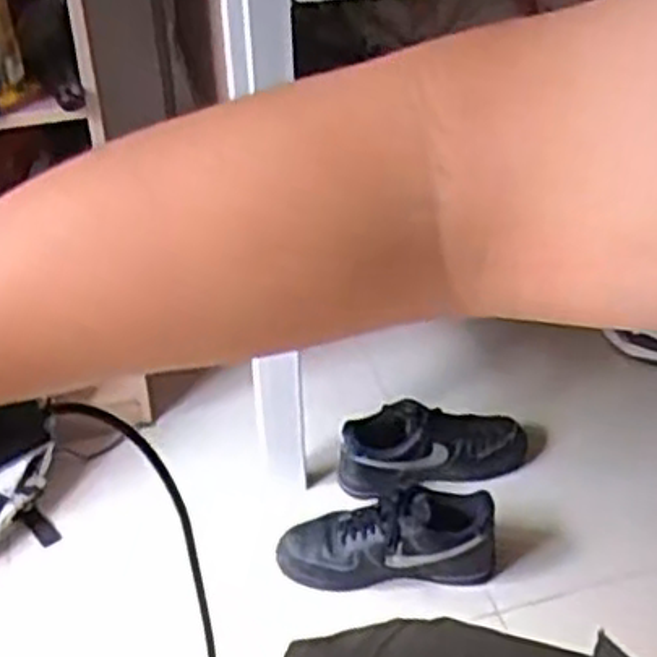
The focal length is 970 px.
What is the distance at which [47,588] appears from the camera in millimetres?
1413

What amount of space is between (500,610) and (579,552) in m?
0.136

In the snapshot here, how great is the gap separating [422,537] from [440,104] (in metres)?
1.088

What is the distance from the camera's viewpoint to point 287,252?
0.284 m

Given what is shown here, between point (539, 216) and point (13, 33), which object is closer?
point (539, 216)

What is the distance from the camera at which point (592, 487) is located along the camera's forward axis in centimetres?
143.1

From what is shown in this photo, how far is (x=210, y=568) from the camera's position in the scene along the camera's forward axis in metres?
1.500

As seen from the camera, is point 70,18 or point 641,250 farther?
point 70,18

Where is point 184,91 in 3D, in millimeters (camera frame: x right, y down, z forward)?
(-289, -474, 1915)

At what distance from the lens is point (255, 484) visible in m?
1.490

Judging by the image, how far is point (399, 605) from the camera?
53.91 inches

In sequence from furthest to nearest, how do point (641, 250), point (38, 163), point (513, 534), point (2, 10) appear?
point (38, 163) → point (513, 534) → point (2, 10) → point (641, 250)

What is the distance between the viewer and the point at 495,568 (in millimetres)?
1368

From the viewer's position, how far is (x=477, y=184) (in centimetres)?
26.0

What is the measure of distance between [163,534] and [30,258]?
3.993 ft

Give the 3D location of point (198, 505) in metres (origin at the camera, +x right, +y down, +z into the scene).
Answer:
(-0.193, 0.261, 1.479)

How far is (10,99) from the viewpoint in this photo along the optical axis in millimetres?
1247

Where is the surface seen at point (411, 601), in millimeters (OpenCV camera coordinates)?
(112, 365, 1354)

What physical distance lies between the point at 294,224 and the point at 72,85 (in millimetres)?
1041

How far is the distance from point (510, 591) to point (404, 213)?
3.769 feet

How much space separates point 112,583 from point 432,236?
129.0cm

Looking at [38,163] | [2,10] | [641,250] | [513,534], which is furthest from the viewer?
[38,163]
